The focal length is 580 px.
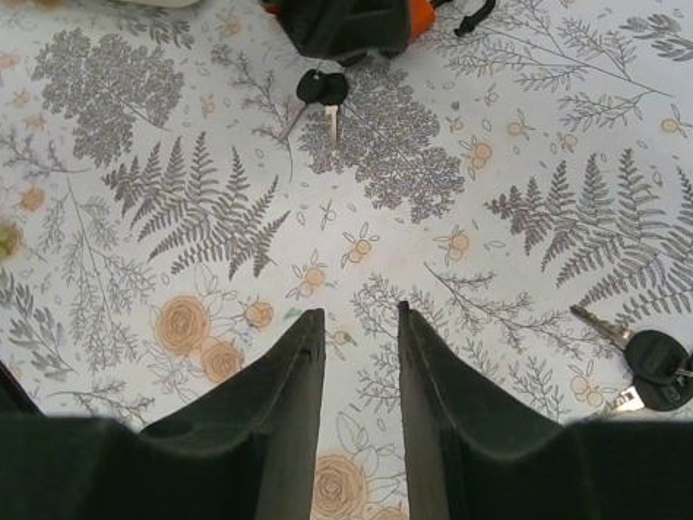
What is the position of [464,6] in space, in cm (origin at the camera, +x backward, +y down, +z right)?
(-38.1, -17.2, 8.0)

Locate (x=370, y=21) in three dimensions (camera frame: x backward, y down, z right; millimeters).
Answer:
(-280, -118, 12)

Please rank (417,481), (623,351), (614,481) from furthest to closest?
(623,351)
(417,481)
(614,481)

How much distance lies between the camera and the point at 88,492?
0.111ft

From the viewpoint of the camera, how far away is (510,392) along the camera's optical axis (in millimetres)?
321

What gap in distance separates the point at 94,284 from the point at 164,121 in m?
0.130

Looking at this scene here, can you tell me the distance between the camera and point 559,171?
33.9cm

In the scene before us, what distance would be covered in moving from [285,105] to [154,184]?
113 mm

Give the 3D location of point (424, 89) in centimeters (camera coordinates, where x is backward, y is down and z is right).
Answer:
(-37.7, -11.3, 5.2)

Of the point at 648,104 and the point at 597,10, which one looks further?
the point at 597,10

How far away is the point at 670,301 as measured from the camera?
1.005 ft

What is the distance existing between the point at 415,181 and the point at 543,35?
12.5cm

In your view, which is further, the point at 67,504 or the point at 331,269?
the point at 331,269

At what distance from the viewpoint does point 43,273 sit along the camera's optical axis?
43.6 cm

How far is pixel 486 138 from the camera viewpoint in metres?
0.357

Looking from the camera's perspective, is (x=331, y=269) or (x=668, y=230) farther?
(x=331, y=269)

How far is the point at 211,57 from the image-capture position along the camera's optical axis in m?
0.434

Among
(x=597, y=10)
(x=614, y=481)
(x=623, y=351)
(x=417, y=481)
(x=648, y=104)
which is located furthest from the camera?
(x=597, y=10)

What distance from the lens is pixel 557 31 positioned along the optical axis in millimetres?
358

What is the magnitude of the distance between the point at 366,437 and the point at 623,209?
0.200 meters

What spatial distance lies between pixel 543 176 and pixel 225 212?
0.211 m

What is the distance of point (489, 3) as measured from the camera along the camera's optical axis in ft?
1.218

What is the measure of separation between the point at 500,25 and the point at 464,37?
2.5cm
